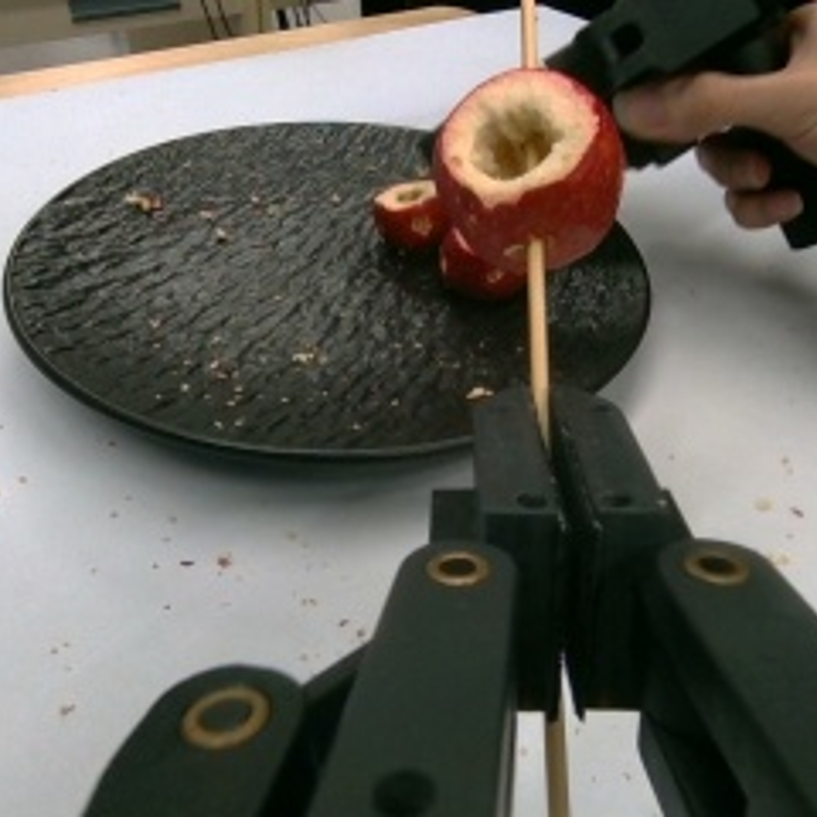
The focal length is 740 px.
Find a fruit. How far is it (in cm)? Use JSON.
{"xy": [529, 144], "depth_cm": 10.9}
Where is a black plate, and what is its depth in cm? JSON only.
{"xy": [226, 314], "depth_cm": 23.6}
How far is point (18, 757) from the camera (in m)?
0.142
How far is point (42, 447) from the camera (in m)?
0.201
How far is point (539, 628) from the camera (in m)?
0.080
